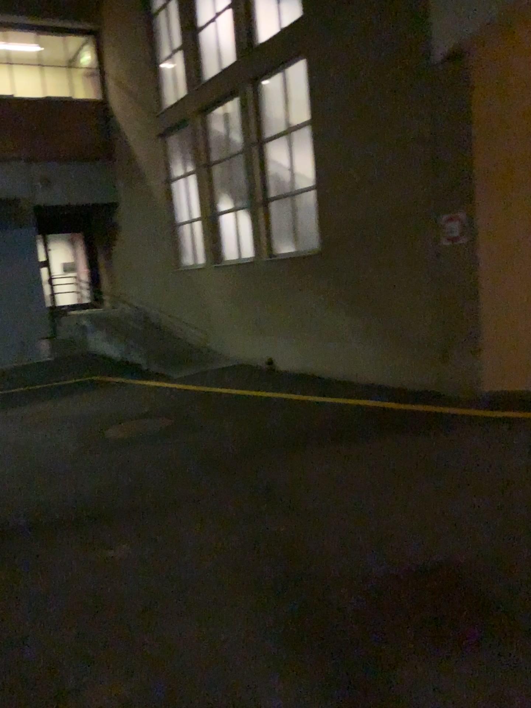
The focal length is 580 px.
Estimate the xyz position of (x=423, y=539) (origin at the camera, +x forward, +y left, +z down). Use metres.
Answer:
(3.27, -0.89, 1.08)

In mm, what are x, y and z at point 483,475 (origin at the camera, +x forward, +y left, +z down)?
(4098, -1540, 907)

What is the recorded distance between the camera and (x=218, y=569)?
3.14m

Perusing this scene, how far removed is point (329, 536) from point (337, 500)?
21.1 inches

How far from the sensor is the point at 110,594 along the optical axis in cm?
301

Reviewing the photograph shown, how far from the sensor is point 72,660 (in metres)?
2.48

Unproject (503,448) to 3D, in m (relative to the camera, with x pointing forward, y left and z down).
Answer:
(4.61, -1.88, 0.80)

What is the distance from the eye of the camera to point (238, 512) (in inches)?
154

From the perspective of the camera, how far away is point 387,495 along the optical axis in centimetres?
393

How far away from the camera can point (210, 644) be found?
2.49 meters

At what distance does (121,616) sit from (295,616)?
33.0 inches

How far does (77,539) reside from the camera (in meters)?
3.77

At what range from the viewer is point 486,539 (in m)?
3.21

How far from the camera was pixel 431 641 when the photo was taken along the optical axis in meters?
2.38
